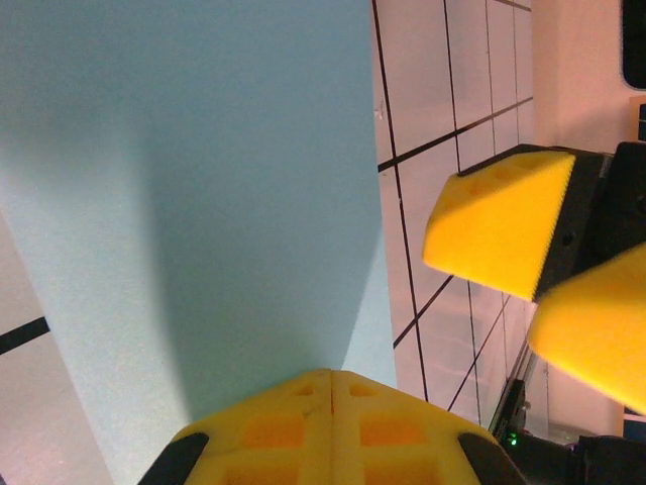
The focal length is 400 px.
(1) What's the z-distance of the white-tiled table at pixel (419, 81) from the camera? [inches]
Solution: 9.5 inches.
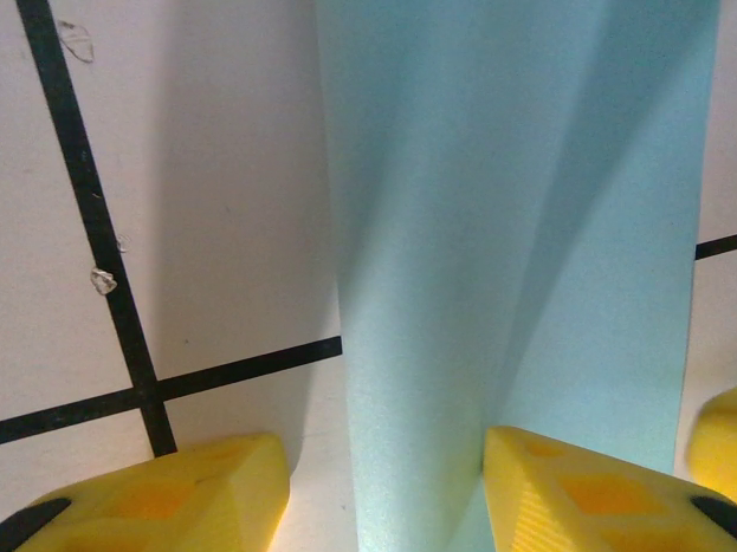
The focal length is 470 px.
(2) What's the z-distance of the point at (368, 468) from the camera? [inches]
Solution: 3.8 inches.
